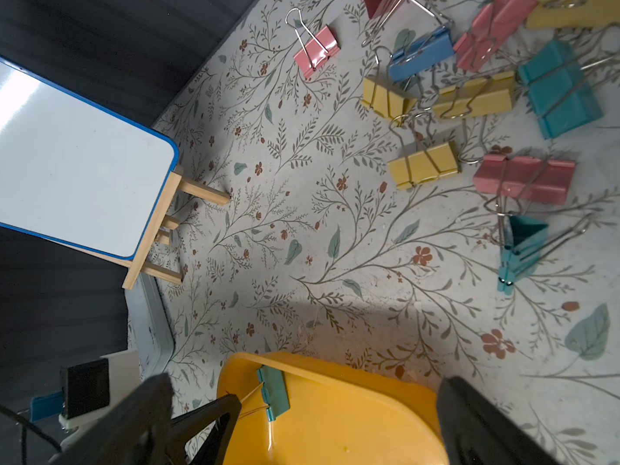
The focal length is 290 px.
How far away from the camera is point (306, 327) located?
0.33 meters

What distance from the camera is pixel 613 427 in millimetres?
171

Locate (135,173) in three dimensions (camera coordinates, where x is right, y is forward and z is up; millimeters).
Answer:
(-224, 375, 71)

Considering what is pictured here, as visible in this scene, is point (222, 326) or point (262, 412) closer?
point (262, 412)

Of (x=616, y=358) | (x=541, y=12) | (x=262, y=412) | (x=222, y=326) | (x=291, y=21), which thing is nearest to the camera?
(x=616, y=358)

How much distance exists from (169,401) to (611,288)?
0.24 m

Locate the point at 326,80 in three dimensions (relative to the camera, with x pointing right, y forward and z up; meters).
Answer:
(0.018, 0.329, 0.160)

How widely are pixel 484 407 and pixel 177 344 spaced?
53.8 centimetres

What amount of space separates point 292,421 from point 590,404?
0.828ft

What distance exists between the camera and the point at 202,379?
45.6 cm

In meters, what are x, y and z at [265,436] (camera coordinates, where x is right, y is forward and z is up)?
(-0.050, 0.338, -0.215)

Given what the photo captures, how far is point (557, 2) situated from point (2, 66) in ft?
1.56

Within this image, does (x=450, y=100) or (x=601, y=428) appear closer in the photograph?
(x=601, y=428)

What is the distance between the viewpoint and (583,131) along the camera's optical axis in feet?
0.61

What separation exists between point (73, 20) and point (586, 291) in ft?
2.28

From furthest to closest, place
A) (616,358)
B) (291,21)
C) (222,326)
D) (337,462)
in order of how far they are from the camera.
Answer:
(222,326) > (291,21) > (337,462) > (616,358)

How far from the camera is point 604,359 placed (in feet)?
0.57

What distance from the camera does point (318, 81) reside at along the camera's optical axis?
0.34 m

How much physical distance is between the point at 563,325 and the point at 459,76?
185 mm

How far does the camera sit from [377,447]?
0.845ft

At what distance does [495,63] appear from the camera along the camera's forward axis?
22.2 centimetres

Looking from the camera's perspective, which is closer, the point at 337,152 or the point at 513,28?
the point at 513,28

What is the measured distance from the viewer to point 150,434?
0.09 meters
